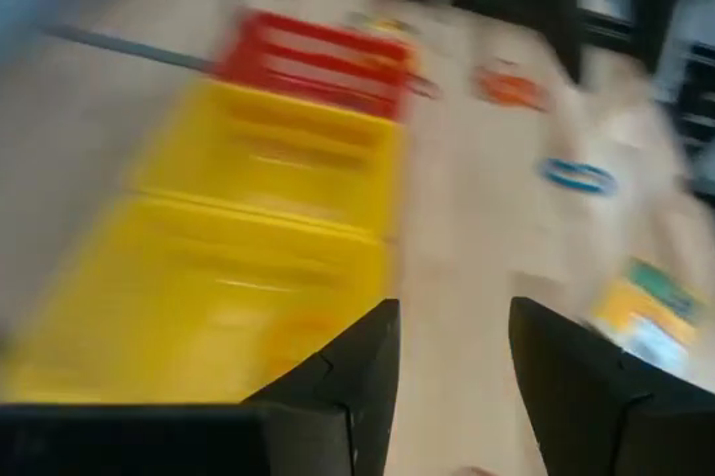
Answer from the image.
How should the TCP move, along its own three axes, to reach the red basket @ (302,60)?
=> 12.4 centimetres left; 8.0 centimetres up; 34.3 centimetres forward
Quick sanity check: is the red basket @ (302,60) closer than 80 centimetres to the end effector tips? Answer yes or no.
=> yes
